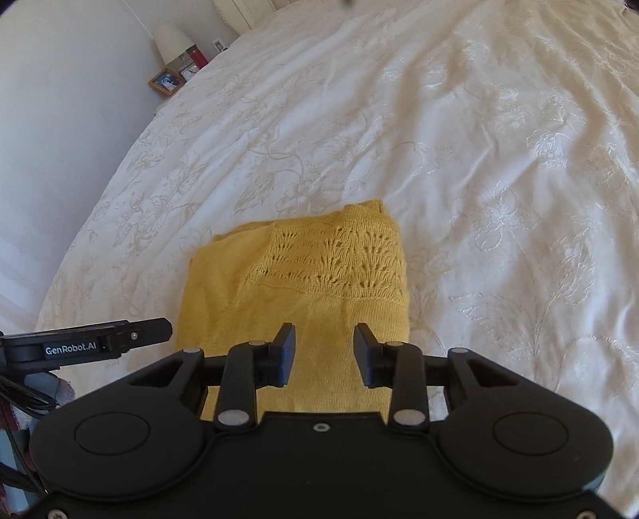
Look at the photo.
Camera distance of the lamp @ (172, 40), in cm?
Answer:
Estimated at 109.7cm.
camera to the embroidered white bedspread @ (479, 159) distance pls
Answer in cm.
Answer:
Roughly 23.1cm from the viewpoint.
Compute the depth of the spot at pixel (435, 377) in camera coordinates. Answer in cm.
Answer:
9.0cm or so.
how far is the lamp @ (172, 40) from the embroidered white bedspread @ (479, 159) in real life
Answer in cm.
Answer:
About 169.3cm, straight-line.
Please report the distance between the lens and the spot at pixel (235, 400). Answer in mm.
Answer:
The depth is 63mm.
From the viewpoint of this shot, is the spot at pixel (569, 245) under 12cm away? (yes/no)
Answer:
no
